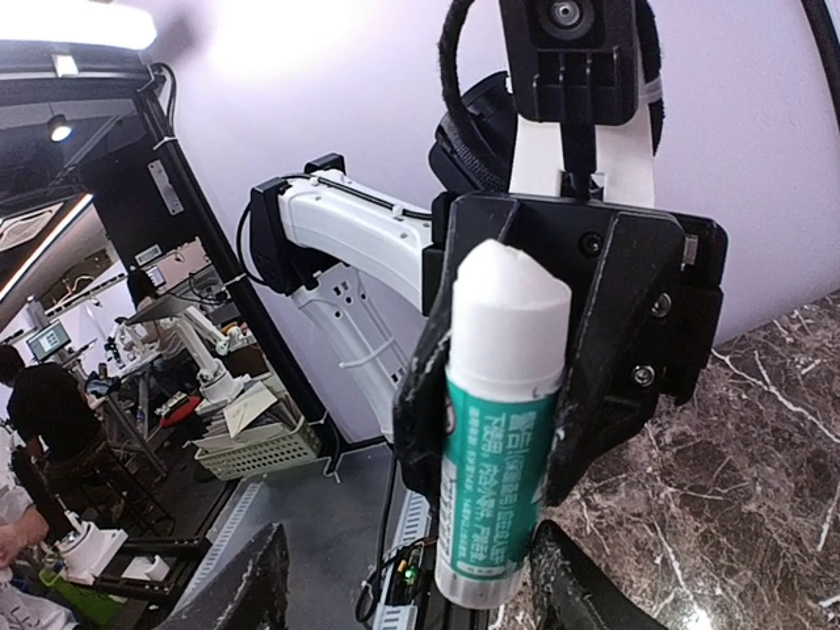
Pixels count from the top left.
**If I push the ceiling strip light near (54,235) from its right side, will it move toward the centre or away from the centre of the photo?**
away from the centre

**To swap the places of the small white cap near (512,307) and the ceiling strip light near (54,235), which way in the image must the small white cap near (512,307) move, left or right?**
left

